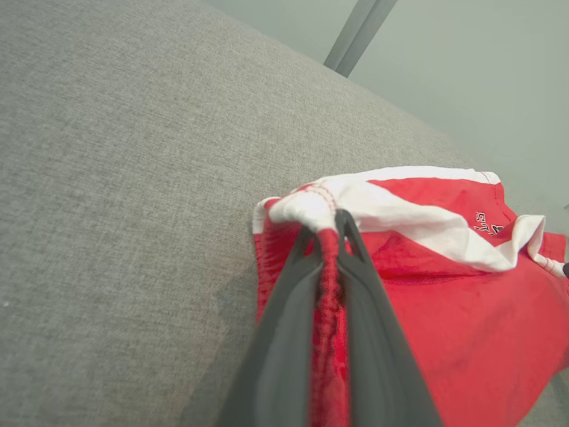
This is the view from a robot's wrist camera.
Input: Verify: the spot at pixel (548, 112) has smaller depth from the camera than the garment at pixel (475, 332). (Y/N)
Output: N.
Input: The spot at pixel (251, 283) is how far from the camera? Answer in a sentence.
Output: The spot at pixel (251, 283) sits 13.7 cm from the camera.
Input: What distance is there between the garment at pixel (475, 332) and the spot at pixel (548, 112)? Answer in a sentence.
Output: Going straight from the garment at pixel (475, 332) to the spot at pixel (548, 112) covers 87.9 cm.
Input: Find the depth of the spot at pixel (286, 74). Answer in a sentence.
Output: The spot at pixel (286, 74) has a depth from the camera of 27.1 cm.
Input: Give me the direct distance from the spot at pixel (515, 279) to the spot at pixel (79, 99). Answer in a sentence.
Output: Taking depth into account, the spot at pixel (515, 279) and the spot at pixel (79, 99) are 28.3 cm apart.
Input: Would you say the spot at pixel (515, 279) or the spot at pixel (79, 99) is farther from the camera? Answer in a sentence.
Output: Depth comparison of the spot at pixel (515, 279) and the spot at pixel (79, 99): the farther is the spot at pixel (515, 279).
